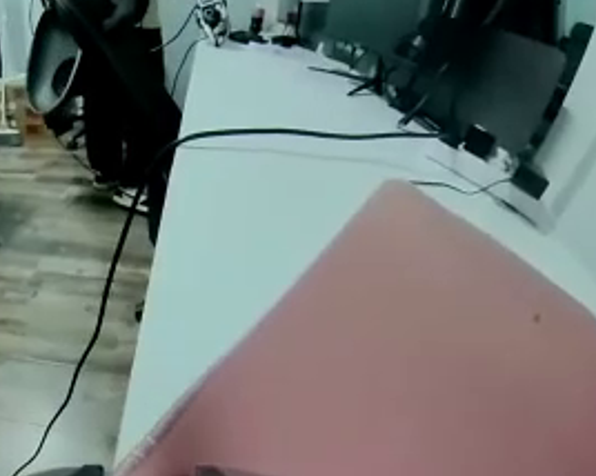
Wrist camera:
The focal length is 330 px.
camera range to the surface at 325,288 ... 224 millimetres
the surface at 330,78 to the surface at 103,203 straight line ... 1167 millimetres
the surface at 410,405-to-surface at 430,250 depth gap ... 146 millimetres
measured distance the surface at 325,288 to the surface at 70,194 ... 1712 millimetres
lens-to-surface at 103,203 distance ... 1483 millimetres
the surface at 58,256 or the surface at 70,194 farther away ... The surface at 70,194
